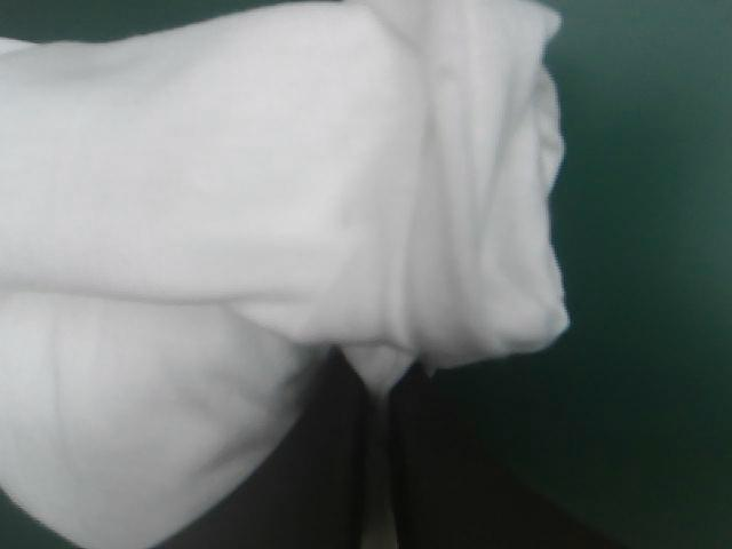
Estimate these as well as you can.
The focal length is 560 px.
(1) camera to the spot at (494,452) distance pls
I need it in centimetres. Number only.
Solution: 11.6
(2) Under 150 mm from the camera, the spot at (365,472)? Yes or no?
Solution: Yes.
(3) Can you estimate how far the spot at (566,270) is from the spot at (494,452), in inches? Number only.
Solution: 1.6
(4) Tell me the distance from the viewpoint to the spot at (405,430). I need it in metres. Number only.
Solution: 0.088
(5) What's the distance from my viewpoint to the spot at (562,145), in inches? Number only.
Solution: 3.7
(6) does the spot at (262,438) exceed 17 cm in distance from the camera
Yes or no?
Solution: No.
